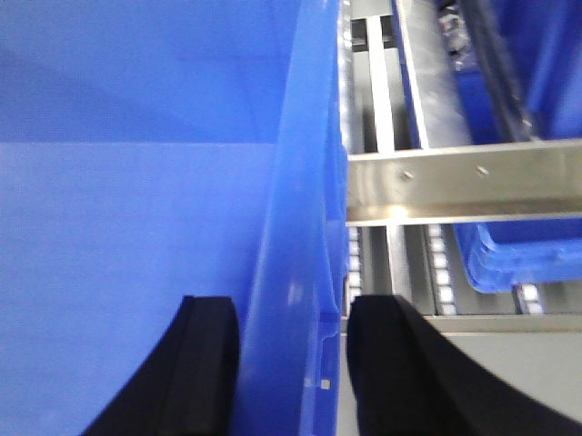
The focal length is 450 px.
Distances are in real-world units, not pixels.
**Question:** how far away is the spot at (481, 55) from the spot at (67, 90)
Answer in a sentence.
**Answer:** It comes to 343 millimetres.

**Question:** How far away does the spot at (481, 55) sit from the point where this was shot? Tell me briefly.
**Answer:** Estimated at 408 millimetres.

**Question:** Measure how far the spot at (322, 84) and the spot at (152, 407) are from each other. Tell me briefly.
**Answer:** Close to 110 millimetres.

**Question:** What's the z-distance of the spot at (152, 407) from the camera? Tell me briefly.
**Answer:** Roughly 74 millimetres.

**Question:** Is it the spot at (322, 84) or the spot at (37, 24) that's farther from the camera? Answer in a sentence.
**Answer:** The spot at (37, 24) is the farther one.

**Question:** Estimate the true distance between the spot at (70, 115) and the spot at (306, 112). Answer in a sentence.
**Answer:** They're about 251 millimetres apart.

